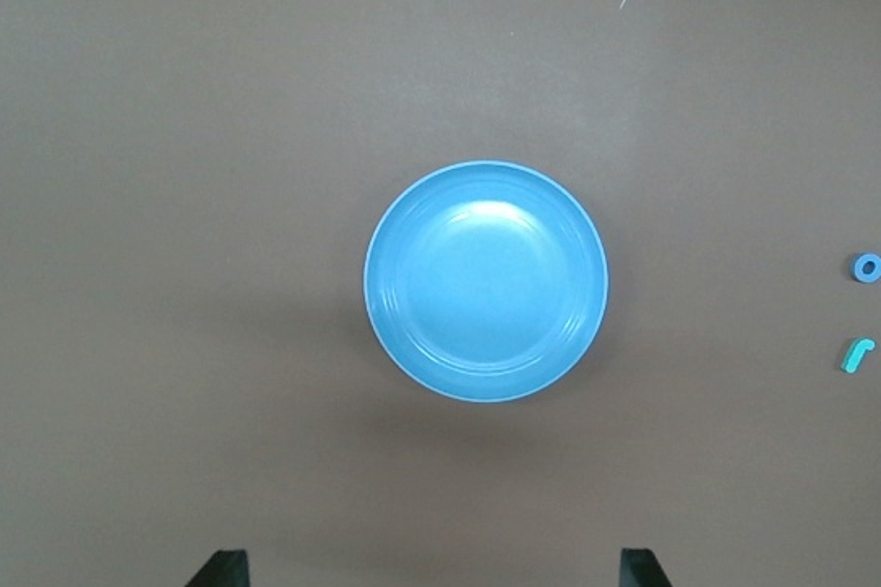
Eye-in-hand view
[request] Based on this wrist cam shot, is the blue plate located at (487, 281) left of where the TCP is now?
[reply] No.
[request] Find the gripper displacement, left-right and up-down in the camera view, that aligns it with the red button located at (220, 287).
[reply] Not found.
